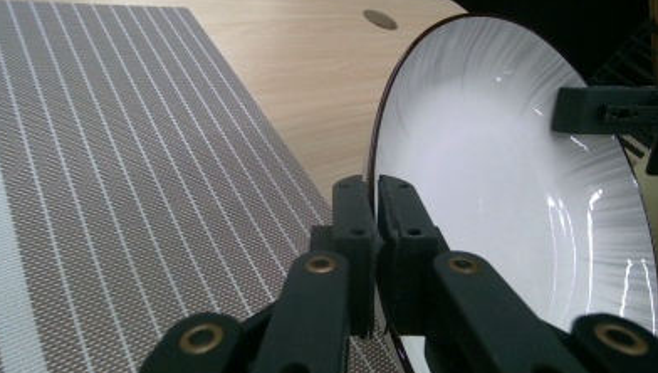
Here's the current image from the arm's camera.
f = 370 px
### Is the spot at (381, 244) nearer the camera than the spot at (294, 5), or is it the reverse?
spot at (381, 244)

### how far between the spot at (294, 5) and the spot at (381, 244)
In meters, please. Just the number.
0.396

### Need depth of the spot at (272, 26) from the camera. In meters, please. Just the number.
0.366

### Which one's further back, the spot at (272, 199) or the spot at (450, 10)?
spot at (450, 10)

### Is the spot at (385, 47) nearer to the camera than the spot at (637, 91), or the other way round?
spot at (637, 91)

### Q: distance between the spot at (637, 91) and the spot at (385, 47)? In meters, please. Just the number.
0.284

